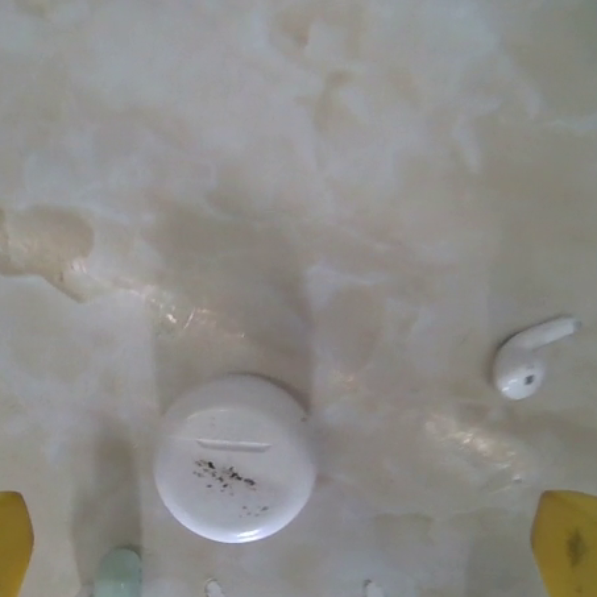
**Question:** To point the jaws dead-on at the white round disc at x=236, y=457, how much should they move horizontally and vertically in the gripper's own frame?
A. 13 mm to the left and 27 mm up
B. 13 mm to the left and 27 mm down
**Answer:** B

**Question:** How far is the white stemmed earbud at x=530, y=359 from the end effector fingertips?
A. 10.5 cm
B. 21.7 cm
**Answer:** A

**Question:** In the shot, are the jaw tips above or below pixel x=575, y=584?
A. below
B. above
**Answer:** B

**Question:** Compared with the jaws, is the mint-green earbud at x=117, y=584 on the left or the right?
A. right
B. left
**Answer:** B

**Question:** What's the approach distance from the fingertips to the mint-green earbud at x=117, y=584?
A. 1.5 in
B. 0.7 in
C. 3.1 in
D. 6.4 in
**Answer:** A

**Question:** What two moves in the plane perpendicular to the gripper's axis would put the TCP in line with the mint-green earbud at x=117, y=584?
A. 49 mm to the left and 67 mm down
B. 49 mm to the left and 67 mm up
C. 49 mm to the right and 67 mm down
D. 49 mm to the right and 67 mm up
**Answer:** A

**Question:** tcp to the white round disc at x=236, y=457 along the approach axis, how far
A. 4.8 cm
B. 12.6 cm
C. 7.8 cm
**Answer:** A

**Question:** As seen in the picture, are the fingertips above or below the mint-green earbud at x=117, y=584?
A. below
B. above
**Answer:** B

